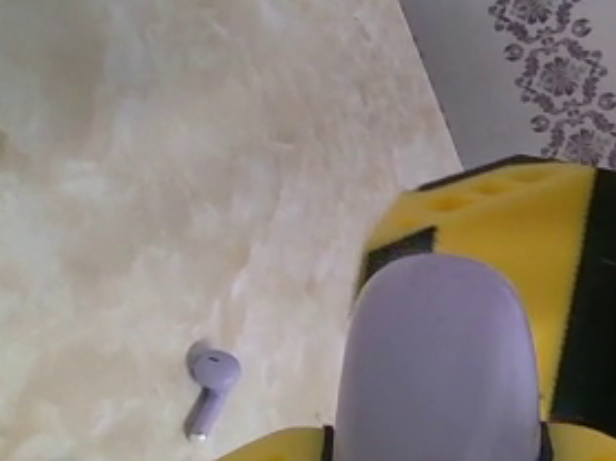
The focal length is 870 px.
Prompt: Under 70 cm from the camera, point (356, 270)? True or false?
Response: True.

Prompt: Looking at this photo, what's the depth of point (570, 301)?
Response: 18.4 cm.

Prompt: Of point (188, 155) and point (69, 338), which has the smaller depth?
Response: Point (69, 338).

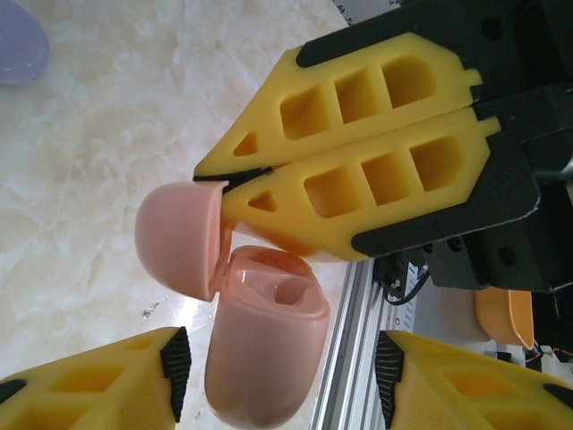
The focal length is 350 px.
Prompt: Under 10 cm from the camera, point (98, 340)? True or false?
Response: False.

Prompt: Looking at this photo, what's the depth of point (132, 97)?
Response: 25.9 cm.

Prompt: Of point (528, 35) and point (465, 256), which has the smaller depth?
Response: Point (528, 35).

